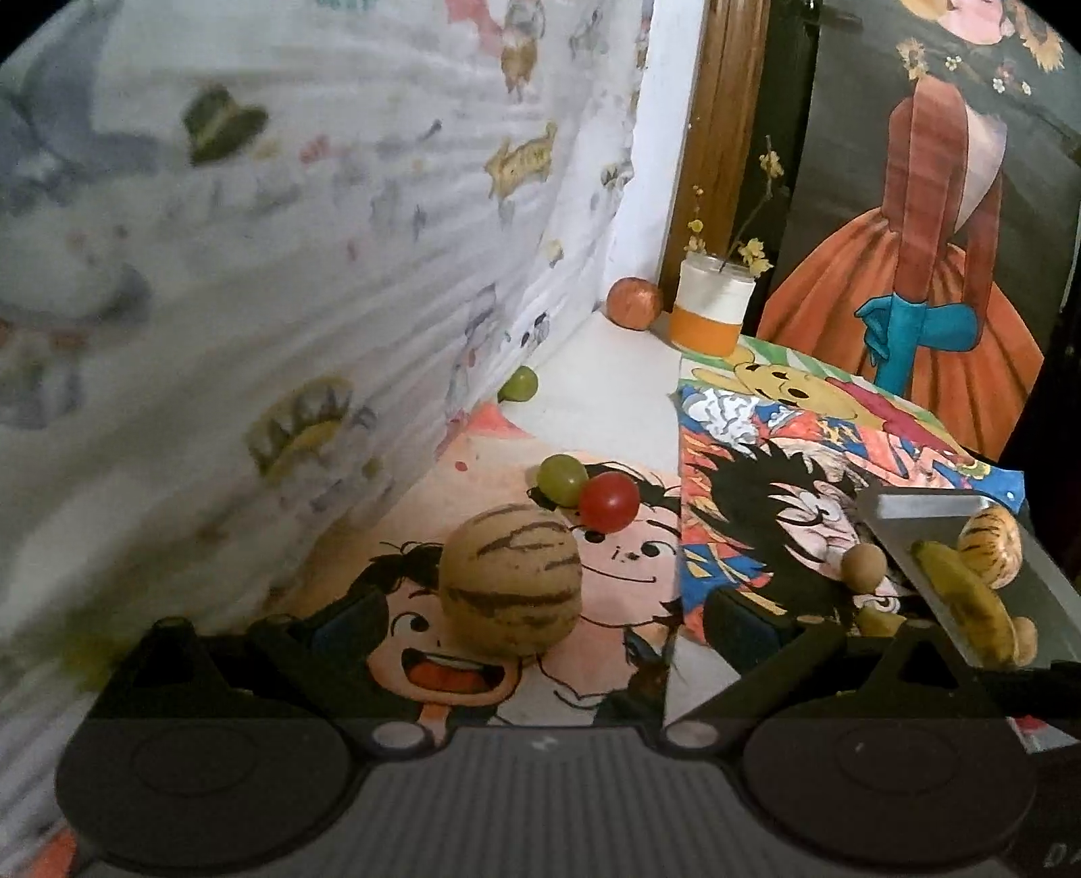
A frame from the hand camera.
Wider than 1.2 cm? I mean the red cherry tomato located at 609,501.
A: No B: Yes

B

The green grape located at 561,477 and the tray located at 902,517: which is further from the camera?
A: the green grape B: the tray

B

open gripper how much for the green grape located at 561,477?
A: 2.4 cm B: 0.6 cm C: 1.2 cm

A

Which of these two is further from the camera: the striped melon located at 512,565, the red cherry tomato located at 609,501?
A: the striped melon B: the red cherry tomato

B

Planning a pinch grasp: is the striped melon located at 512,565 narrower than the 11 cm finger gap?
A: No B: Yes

B

